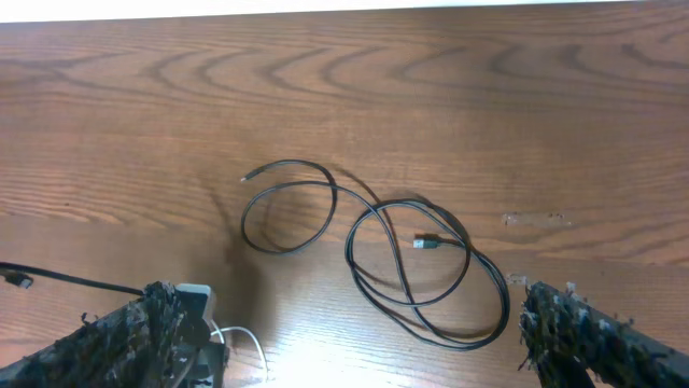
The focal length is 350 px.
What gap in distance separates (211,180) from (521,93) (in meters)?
0.457

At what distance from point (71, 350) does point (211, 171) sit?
19.19 inches

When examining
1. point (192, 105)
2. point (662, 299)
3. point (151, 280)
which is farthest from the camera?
point (192, 105)

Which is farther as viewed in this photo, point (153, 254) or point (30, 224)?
point (30, 224)

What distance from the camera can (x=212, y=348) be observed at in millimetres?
376

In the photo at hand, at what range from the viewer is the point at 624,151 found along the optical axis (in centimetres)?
44.0

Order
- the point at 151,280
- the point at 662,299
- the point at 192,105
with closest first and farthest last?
the point at 662,299 < the point at 151,280 < the point at 192,105

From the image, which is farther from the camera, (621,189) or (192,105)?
(192,105)

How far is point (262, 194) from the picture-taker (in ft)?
1.656

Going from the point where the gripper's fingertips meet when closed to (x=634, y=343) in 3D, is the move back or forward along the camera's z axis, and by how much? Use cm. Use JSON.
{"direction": "back", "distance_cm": 3.2}

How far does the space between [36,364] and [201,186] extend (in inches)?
19.34

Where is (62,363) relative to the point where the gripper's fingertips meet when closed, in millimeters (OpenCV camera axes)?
(-48, -5, -35)

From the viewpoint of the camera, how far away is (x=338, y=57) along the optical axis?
523 mm

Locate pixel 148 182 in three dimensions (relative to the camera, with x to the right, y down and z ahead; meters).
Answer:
(-0.299, -0.015, 0.537)

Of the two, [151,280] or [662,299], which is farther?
[151,280]

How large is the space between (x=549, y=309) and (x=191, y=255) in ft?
1.658

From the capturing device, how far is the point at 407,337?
0.445 m

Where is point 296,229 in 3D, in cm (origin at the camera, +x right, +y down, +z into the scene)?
(-6.2, 5.1, 49.0)

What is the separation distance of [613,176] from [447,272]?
241 millimetres

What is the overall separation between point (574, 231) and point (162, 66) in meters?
0.653

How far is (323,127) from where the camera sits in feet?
1.669

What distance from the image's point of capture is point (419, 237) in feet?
1.517

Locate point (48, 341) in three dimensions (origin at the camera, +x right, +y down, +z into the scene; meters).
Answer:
(-0.438, 0.223, 0.519)

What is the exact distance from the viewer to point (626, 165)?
0.437m

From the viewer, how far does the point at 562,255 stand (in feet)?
1.418

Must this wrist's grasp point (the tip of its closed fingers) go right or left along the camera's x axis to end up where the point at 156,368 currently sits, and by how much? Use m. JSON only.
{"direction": "left", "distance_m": 0.046}

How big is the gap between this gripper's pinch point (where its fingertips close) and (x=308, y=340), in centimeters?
40.4
